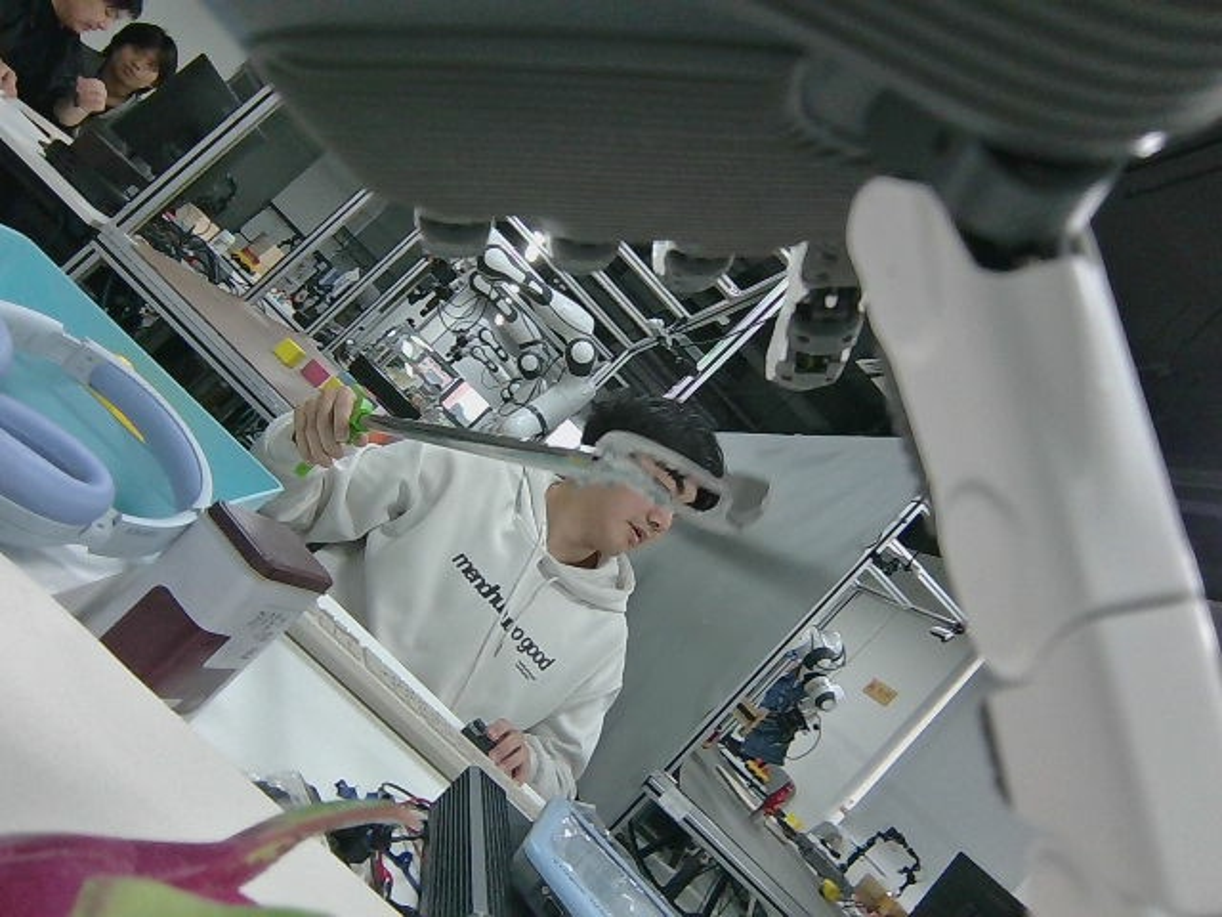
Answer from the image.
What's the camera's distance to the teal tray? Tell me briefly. Around 766 mm.
